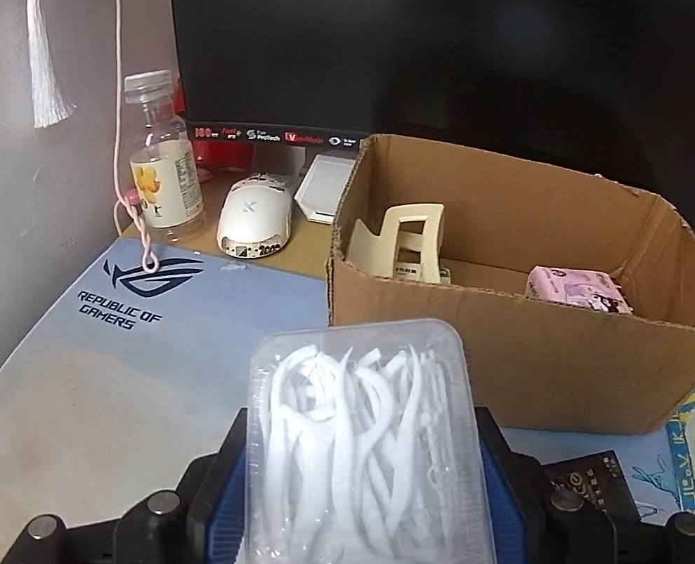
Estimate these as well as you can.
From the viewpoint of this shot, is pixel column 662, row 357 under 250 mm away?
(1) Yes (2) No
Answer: (1)
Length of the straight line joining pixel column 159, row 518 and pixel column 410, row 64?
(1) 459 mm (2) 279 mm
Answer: (2)
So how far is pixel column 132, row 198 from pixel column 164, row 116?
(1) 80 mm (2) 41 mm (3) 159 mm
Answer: (1)
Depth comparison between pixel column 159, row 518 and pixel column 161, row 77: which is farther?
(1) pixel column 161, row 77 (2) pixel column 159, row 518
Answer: (1)
